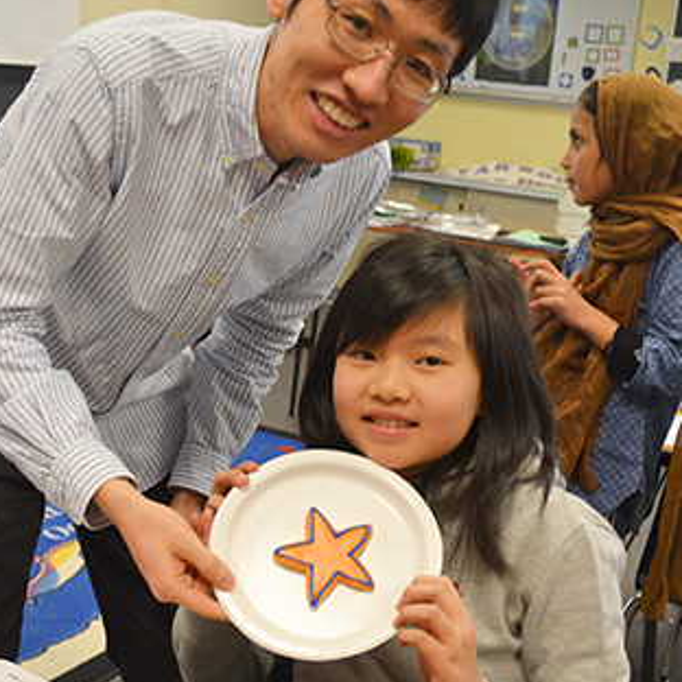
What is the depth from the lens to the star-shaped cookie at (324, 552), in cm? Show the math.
Edge pixels: (314, 506), (314, 609)
Real size across the view ≈ 10.6 cm
Apparent size = 609 - 506 = 103 px
Focal length ≈ 1020 px
Depth = focal length · real size / apparent size = 1020 · 10.6 / 103 = 105.0 cm
